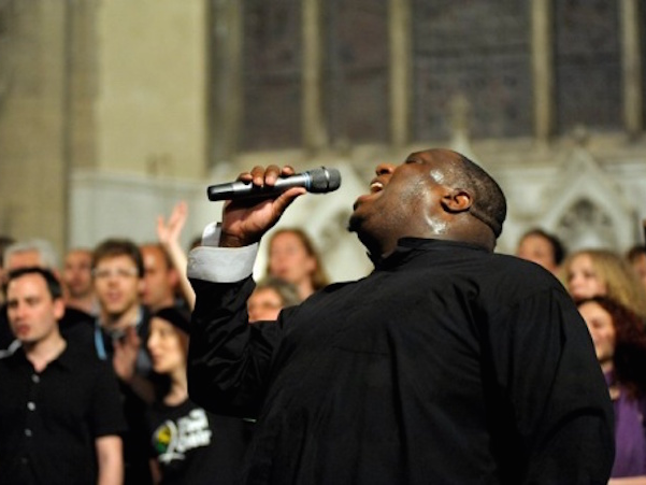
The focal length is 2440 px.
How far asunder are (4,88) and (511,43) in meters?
4.23

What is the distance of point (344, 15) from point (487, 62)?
1426 mm

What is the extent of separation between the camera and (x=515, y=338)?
463 centimetres

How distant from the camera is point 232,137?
70.3 ft

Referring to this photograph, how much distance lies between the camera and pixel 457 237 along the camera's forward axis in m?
5.06

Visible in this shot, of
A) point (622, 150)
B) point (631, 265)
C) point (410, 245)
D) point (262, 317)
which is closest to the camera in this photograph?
point (410, 245)

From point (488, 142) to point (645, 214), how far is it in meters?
1.78

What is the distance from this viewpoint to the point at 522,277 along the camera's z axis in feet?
15.7

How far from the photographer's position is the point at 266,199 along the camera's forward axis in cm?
533

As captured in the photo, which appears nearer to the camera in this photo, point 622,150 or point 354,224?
point 354,224

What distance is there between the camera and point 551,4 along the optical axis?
2016 centimetres

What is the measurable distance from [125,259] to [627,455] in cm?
340

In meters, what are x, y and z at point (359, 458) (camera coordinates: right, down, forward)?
(0.07, 0.41, 4.64)

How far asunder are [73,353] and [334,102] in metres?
11.7

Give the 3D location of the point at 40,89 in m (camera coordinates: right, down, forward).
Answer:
(-2.31, -1.25, 19.89)

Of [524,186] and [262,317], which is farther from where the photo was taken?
[524,186]

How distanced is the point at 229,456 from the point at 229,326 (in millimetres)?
4020

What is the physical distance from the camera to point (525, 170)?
771 inches

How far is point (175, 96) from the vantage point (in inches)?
829

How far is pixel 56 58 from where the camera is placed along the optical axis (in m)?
19.9

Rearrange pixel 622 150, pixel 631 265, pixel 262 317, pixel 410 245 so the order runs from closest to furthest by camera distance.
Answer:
pixel 410 245 < pixel 262 317 < pixel 631 265 < pixel 622 150

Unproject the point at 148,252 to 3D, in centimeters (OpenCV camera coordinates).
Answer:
(-87, 5, 1221)

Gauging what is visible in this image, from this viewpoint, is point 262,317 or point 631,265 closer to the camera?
point 262,317
